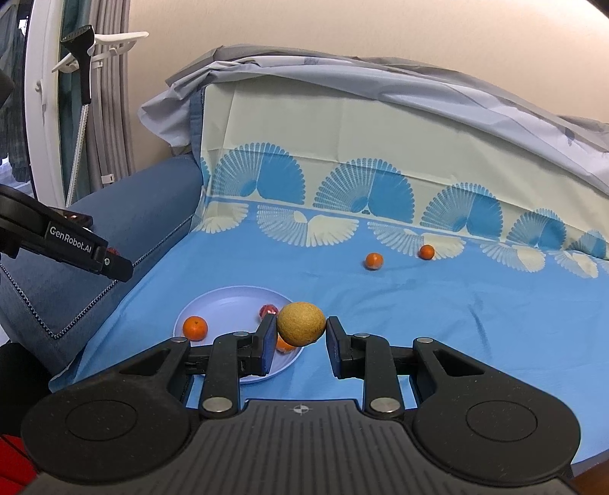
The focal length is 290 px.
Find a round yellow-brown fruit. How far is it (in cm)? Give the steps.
Position in the image: (301, 322)
Edges: (301, 302), (301, 347)
Apparent size = 347 - 302 = 45 px
Actual size ≈ 2.2 cm
Distance = focal length × actual size / apparent size = 290 × 2.2 / 45 = 14.2 cm
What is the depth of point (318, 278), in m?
0.555
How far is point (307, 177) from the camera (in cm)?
74.2
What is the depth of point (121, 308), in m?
0.415
